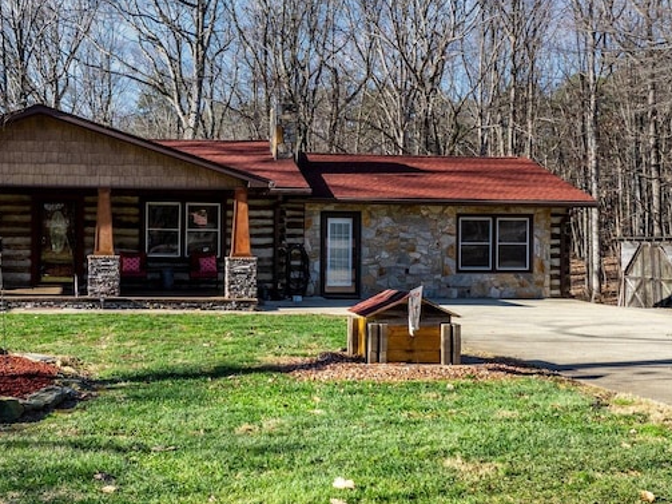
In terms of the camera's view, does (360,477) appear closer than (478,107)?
Yes

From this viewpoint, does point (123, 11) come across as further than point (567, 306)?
Yes

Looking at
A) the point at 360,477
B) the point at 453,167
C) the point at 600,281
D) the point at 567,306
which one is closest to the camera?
the point at 360,477

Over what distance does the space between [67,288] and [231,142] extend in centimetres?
677

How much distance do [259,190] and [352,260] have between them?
10.6ft

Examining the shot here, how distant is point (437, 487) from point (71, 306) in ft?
43.1

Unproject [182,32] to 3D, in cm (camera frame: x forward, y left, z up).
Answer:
(3172, 582, 833)

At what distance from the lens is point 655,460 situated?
18.6 ft

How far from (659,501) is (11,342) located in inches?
355

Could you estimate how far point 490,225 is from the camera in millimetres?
21907

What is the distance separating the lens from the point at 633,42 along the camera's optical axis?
26.6 meters

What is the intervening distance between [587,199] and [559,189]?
3.07 feet

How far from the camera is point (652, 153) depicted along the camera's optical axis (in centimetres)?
3210

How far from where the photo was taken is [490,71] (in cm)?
3545

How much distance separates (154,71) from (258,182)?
17729 millimetres

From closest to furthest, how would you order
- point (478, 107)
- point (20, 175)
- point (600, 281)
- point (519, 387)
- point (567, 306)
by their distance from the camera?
point (519, 387) < point (20, 175) < point (567, 306) < point (600, 281) < point (478, 107)

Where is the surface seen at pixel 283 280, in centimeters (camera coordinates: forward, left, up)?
(2026, 126, -66)

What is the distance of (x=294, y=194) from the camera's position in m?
19.8

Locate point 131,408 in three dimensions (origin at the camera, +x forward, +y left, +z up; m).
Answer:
(6.95, 1.70, -1.31)

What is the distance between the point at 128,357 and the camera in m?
9.98

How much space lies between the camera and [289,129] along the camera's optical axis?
33.1 meters

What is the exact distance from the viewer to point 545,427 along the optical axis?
660 cm
